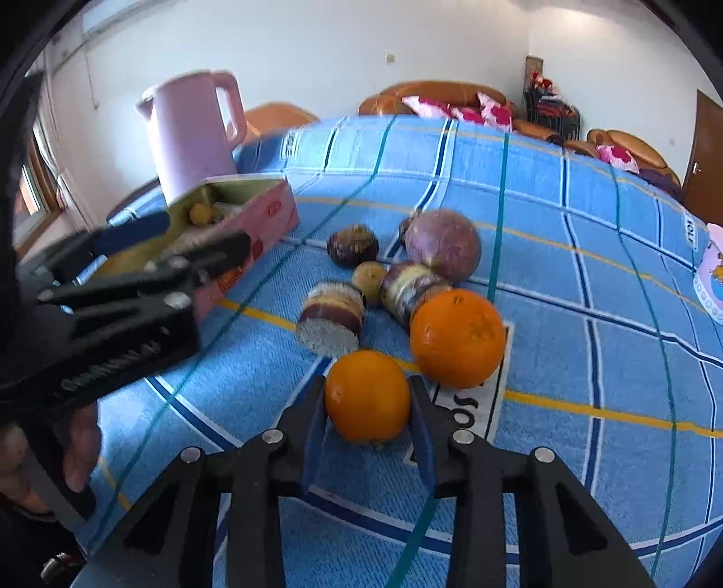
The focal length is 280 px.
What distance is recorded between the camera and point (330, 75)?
5.433 feet

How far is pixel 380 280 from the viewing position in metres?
0.156

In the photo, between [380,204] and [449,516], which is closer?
[449,516]

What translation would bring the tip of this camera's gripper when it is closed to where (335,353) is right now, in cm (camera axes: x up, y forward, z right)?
(1.4, 1.6, -1.6)

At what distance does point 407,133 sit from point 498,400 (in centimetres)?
32.6

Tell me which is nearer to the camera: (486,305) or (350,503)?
(350,503)

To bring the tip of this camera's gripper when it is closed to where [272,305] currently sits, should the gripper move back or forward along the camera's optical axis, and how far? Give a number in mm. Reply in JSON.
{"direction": "forward", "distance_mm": 50}

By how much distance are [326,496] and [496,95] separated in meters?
3.553

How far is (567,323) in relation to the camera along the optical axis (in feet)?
0.477

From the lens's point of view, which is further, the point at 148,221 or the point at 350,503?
the point at 148,221

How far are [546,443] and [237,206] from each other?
0.352 m

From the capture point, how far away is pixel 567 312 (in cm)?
15.2

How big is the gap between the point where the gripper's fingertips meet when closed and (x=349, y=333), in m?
0.028

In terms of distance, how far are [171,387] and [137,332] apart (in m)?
0.112

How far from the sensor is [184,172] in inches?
12.36

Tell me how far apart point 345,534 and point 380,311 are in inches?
4.83

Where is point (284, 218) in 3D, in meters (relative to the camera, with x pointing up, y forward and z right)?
(0.083, 0.230, -0.071)

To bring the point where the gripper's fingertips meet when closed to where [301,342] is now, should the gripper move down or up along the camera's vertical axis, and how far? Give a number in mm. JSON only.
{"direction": "up", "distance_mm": 20}

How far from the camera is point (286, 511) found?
3.71 inches

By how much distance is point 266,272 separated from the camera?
0.204 m

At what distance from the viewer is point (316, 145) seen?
344mm

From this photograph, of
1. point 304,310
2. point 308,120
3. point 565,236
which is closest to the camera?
point 304,310

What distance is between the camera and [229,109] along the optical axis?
13.86 inches

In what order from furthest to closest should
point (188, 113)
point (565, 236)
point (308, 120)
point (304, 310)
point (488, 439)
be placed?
point (308, 120)
point (188, 113)
point (565, 236)
point (304, 310)
point (488, 439)

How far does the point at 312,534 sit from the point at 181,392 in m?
0.111

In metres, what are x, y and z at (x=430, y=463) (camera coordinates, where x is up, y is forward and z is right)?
(-0.043, 0.068, 0.019)

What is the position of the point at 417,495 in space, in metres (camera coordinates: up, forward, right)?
(-0.077, 0.097, 0.022)
